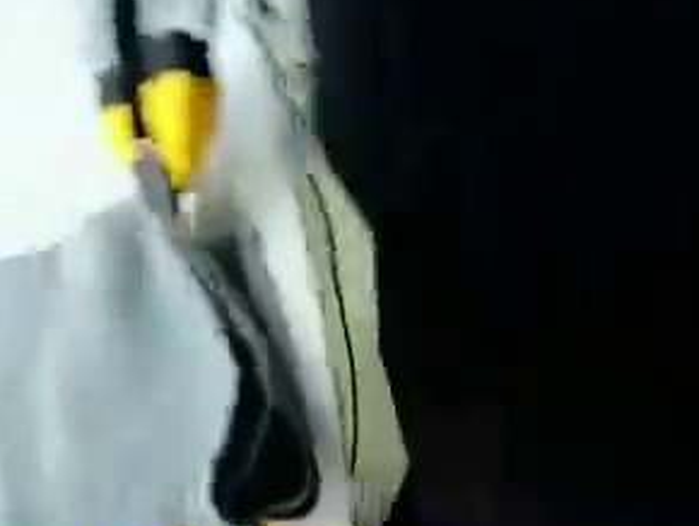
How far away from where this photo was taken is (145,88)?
0.197m

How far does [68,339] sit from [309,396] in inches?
3.70

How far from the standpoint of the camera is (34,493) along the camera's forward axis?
143 millimetres

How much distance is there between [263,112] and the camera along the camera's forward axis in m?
0.257

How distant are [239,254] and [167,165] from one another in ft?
0.153

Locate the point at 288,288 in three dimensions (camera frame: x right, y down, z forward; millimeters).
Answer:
(-23, 9, 186)

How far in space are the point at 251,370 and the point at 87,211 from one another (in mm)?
150

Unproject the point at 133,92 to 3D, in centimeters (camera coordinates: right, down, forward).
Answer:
(-9.1, -7.6, 20.1)

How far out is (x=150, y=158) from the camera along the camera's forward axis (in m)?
0.194

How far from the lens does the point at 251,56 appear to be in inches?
11.62

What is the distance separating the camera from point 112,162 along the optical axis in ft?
0.830

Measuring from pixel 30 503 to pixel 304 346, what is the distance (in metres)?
0.115

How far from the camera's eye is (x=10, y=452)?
15.2 centimetres

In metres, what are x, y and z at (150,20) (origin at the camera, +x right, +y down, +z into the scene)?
(-0.082, -0.109, 0.195)

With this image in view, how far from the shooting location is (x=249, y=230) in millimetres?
208

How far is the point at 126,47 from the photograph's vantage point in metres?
0.204
